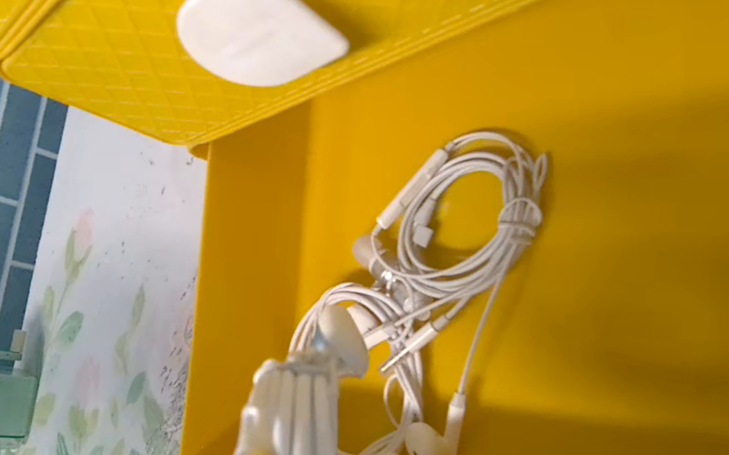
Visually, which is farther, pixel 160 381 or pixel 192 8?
pixel 160 381

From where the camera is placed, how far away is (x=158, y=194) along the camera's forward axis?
0.40 m

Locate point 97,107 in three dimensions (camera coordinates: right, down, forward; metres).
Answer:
(-0.095, -0.039, 0.190)

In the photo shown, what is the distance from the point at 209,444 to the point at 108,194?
30.1 cm

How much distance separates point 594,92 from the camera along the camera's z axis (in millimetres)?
203

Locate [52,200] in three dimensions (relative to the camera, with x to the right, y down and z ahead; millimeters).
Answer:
(-321, -25, 541)

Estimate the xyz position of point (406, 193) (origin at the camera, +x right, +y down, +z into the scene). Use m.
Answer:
(0.015, -0.011, 0.226)

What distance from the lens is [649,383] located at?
0.17 m

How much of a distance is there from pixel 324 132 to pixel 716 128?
0.16 metres

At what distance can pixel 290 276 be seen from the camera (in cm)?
26.1

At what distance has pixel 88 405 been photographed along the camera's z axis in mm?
395

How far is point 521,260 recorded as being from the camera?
0.20m

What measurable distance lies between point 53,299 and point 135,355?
0.594 ft

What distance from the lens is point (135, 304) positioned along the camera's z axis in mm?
381

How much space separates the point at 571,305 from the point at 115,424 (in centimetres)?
31.2

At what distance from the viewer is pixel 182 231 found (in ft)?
1.19

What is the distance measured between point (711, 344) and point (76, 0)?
0.617 feet

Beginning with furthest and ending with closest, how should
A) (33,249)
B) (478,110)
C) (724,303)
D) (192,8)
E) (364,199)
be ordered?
(33,249) → (364,199) → (478,110) → (724,303) → (192,8)

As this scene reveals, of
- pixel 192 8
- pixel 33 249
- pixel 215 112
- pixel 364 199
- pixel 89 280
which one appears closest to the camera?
pixel 192 8

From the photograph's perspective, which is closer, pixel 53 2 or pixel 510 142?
pixel 53 2

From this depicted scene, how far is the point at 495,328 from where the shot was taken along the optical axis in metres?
0.20

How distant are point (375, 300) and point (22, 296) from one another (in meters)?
0.55

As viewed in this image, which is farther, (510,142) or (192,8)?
(510,142)
